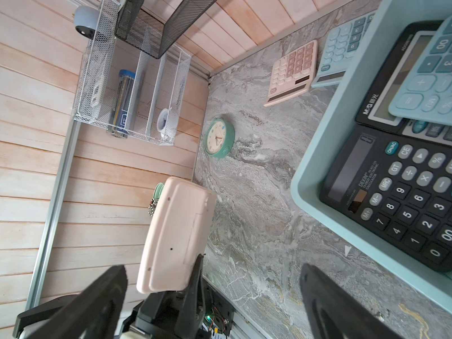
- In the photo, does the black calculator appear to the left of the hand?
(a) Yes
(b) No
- (b) No
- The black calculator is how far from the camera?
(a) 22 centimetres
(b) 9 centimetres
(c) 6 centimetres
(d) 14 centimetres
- (a) 22 centimetres
